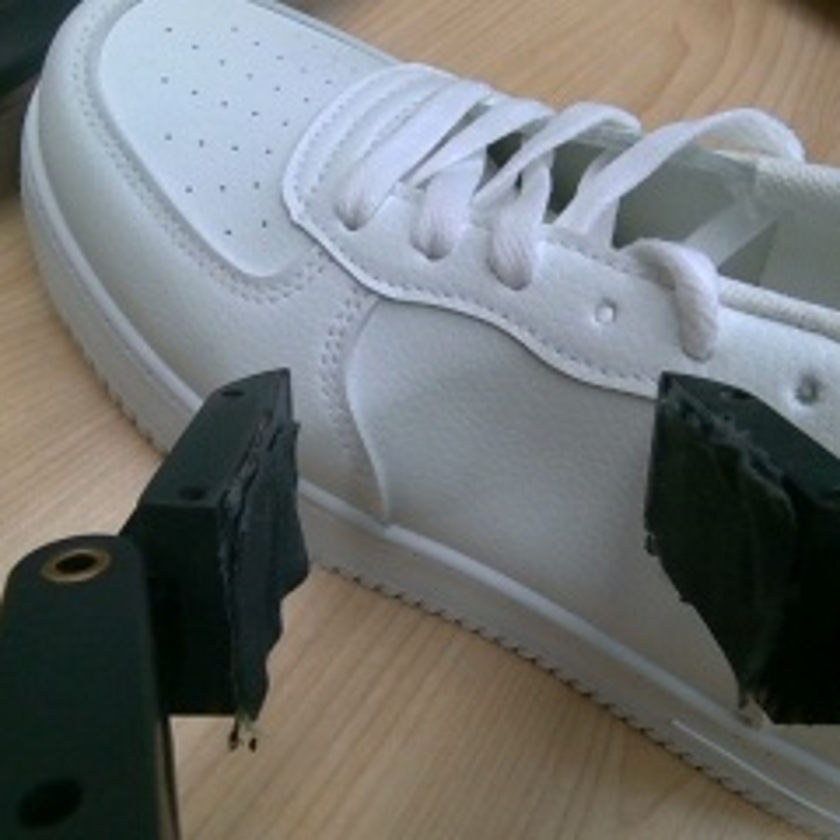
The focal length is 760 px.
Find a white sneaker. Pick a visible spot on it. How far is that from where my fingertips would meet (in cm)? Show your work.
Where the fingertips would meet: pixel (467, 433), depth ≈ 11.2 cm
White sneaker: pixel (344, 218), depth ≈ 14.0 cm
Ahead = object depth - fingertip depth = 14.0 - 11.2 = 2.8 cm
Right of the fingertips ≈ -2.0 cm
Down from the fingertips ≈ -3.9 cm
Distance = sqrt(ahead^2 + right^2 + down^2) = sqrt(2.8^2 + (-2.0)^2 + (-3.9)^2) = 5.2 cm
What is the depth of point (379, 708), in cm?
16.7
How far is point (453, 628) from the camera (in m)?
0.179
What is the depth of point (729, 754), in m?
0.162
